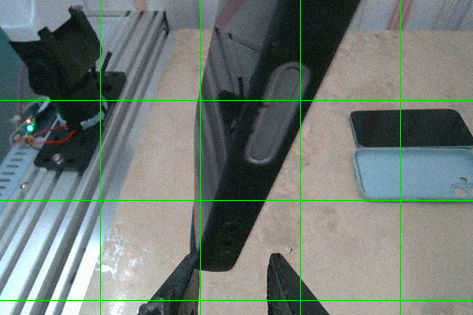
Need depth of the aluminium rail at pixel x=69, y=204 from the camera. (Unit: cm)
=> 39.7
